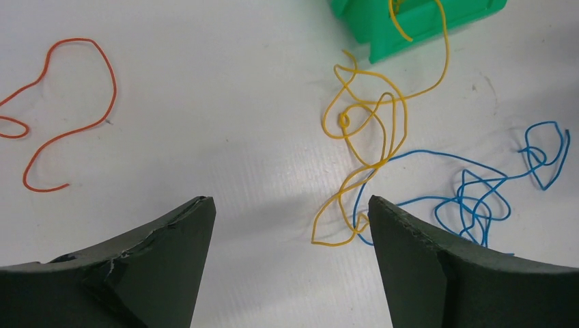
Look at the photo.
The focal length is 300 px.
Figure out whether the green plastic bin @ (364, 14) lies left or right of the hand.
right
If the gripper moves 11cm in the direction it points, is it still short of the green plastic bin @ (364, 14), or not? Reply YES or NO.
YES.
